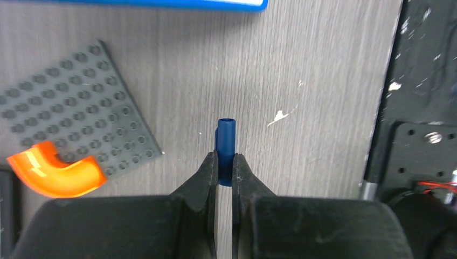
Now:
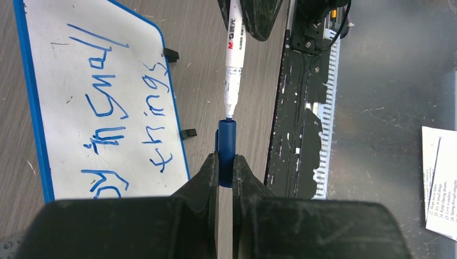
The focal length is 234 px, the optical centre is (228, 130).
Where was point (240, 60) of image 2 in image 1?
moved
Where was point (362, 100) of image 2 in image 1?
out of view
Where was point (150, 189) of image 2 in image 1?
out of view
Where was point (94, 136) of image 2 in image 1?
out of view
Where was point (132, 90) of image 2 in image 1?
out of view
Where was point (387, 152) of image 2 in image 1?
out of view
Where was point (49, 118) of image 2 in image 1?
out of view
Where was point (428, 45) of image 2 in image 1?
out of view
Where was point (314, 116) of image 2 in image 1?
out of view
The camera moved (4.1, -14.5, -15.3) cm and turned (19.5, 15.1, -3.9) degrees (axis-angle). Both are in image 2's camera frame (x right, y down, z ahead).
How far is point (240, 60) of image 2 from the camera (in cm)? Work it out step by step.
Same point in image 1: it moved, so can't triangulate
Estimated depth: about 12.6 cm
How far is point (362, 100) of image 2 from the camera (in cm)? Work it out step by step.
Same point in image 1: out of view, so can't triangulate
Estimated depth: about 50.8 cm
